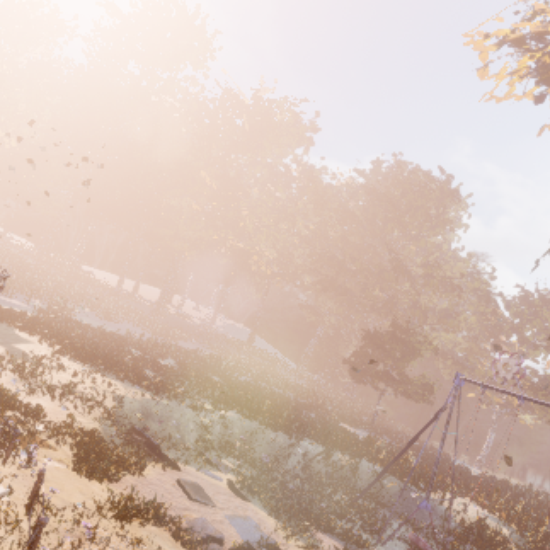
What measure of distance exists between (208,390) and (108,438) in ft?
43.6

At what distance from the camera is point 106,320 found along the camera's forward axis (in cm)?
5202

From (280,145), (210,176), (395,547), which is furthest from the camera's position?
(280,145)

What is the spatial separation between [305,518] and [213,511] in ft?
11.5

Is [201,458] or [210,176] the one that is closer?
[201,458]

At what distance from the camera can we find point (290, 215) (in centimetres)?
7179

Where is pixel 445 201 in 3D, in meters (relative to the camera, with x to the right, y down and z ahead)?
(17.31, -8.19, 60.61)

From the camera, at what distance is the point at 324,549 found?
1722cm

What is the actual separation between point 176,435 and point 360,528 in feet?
23.4

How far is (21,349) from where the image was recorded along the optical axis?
2266 cm

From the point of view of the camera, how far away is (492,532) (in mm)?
25393

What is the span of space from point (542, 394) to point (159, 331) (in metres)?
34.9

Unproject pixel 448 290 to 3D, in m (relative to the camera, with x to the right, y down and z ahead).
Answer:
(17.30, 1.03, 61.08)

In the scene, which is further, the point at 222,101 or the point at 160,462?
the point at 222,101

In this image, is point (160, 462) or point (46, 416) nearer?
point (46, 416)

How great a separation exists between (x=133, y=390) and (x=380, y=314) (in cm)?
3804

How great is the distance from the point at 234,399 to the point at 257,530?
555 inches

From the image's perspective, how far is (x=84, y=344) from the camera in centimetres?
2829

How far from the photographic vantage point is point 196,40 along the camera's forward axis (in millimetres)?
69504

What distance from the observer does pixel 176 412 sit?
22402 millimetres

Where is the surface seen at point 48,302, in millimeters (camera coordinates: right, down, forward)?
(-19214, 2226, 44075)

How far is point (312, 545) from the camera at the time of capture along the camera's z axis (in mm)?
17016

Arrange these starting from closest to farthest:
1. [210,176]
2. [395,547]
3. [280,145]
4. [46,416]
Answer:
[46,416] → [395,547] → [210,176] → [280,145]
